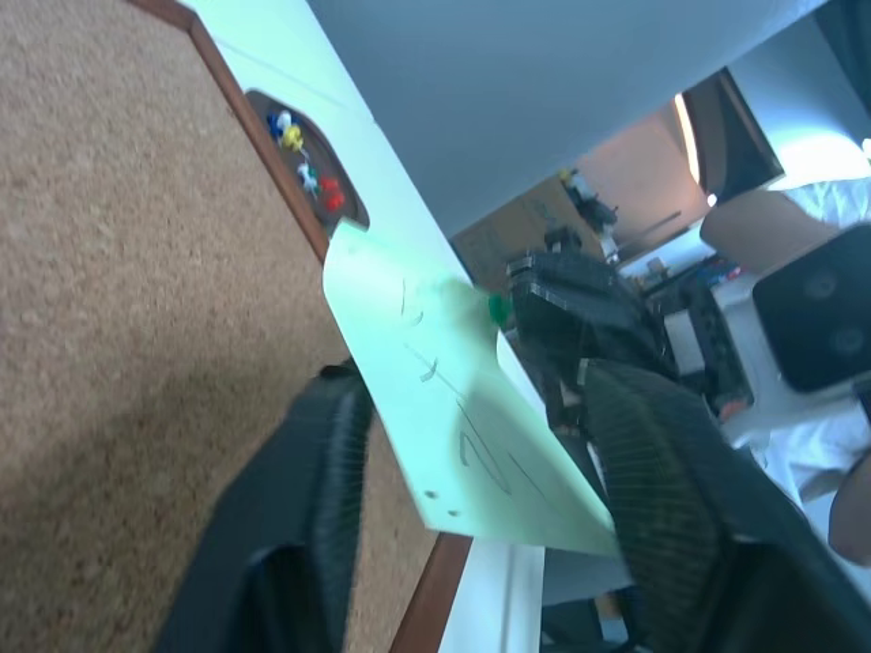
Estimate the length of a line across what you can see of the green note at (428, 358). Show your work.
Physical size ≈ 7.7 cm
Opposite edges: (356, 226), (530, 543)
Size in the image = √((530 - 356)² + (543 - 226)²) = 362 px
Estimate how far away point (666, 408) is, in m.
0.080
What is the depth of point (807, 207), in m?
0.793
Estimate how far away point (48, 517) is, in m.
0.098
